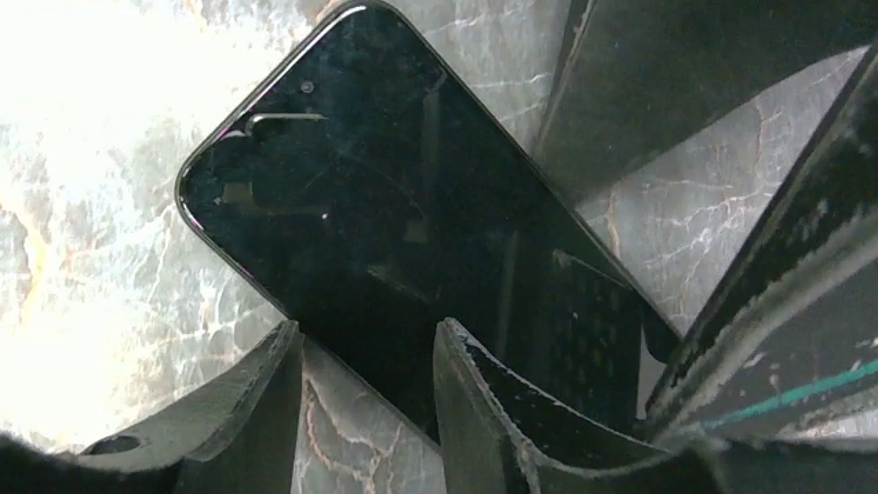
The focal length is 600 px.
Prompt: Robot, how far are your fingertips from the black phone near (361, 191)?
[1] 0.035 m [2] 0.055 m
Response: 1

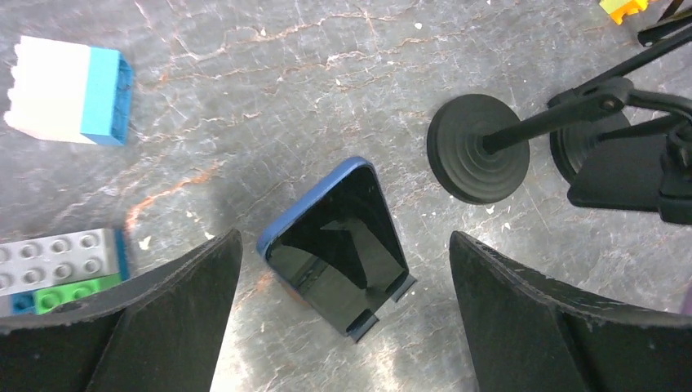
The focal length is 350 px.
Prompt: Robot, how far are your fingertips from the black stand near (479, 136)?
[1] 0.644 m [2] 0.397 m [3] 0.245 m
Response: 3

